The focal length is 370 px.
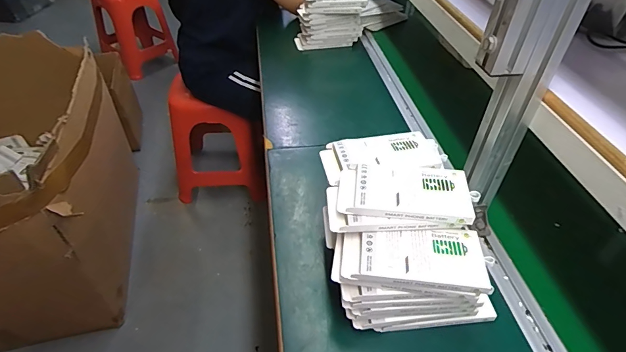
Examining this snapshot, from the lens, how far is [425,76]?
45.58 inches

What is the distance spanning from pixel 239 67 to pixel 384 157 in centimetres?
80.1

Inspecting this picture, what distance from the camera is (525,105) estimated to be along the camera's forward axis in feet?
1.473

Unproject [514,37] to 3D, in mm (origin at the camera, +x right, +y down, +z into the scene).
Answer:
(210, -144, 386)

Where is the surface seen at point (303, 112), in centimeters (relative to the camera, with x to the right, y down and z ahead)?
(-2.1, -13.8, 80.7)

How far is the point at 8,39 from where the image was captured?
3.719ft

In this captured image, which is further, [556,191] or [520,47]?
[556,191]

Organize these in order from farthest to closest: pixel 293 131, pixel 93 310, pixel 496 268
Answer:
pixel 93 310, pixel 293 131, pixel 496 268

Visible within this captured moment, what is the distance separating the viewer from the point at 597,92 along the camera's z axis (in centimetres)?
46.9

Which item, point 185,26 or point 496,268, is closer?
point 496,268

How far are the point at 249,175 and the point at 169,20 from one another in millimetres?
1225

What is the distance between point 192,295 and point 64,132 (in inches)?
25.31

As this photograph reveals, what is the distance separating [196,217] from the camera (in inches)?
57.44

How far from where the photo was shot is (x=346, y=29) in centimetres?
98.2

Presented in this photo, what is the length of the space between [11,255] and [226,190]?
77.9cm

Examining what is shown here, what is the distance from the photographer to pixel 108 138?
1109 millimetres

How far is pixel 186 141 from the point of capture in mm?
1393

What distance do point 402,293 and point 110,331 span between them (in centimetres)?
106.5

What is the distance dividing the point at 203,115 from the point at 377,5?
0.685 metres

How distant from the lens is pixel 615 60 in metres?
0.510

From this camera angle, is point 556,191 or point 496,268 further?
point 556,191

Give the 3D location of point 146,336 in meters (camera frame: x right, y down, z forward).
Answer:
(-0.503, 0.487, 1.123)

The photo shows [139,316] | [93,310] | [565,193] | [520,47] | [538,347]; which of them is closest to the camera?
[520,47]
